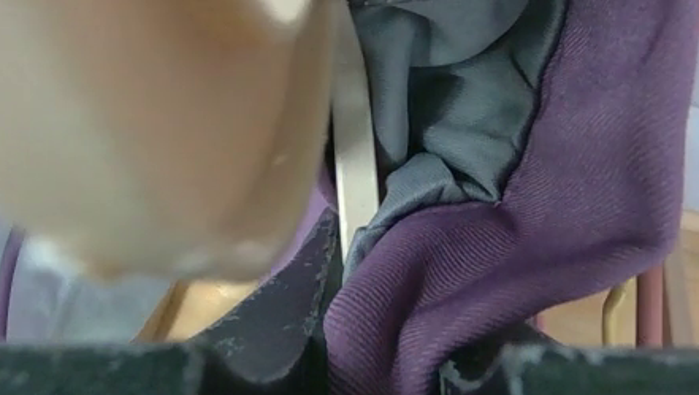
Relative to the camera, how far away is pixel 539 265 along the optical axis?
0.293 ft

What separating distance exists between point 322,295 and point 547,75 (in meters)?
0.043

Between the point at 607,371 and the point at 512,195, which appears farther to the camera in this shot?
the point at 512,195

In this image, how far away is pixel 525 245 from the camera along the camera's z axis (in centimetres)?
9.2

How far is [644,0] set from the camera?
8.1 cm

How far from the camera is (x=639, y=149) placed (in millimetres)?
85

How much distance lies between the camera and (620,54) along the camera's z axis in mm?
84

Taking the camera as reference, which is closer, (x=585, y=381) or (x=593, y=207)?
(x=585, y=381)

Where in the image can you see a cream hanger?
(349, 124)

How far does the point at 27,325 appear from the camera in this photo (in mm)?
636

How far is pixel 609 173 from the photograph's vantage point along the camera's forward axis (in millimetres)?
87

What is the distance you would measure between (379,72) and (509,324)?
3.9 centimetres

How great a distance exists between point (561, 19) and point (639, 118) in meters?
0.016

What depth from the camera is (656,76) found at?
0.082 m

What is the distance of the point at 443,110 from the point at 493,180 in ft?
0.043

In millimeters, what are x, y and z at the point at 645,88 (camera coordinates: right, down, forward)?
(37, -14, 83)

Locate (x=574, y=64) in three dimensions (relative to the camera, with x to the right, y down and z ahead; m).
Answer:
(0.030, -0.017, 0.087)
